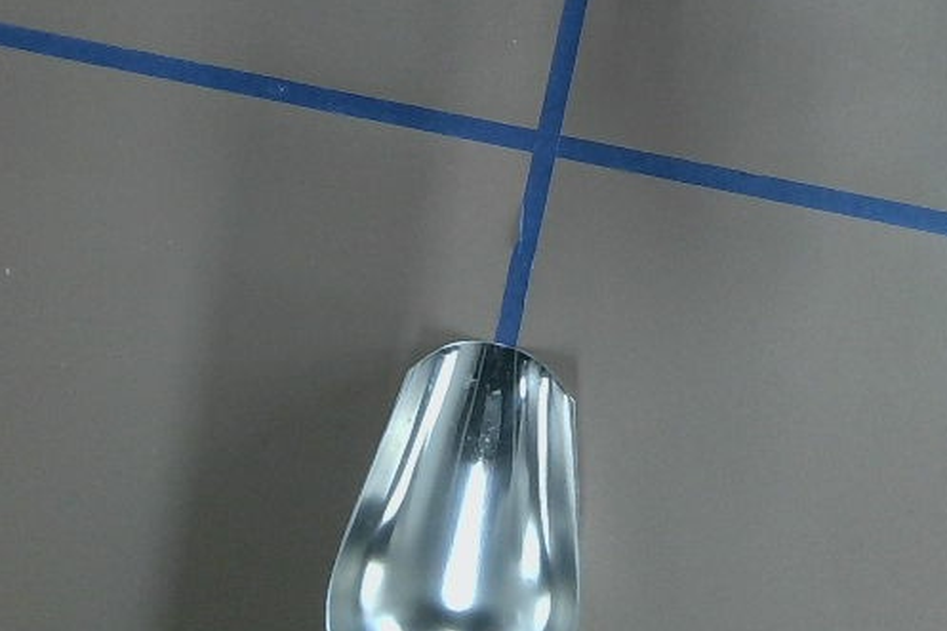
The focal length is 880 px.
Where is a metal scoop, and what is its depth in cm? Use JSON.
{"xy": [458, 555], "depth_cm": 35.2}
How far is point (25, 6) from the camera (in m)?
0.39
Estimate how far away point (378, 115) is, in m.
0.39
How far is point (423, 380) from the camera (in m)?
0.37
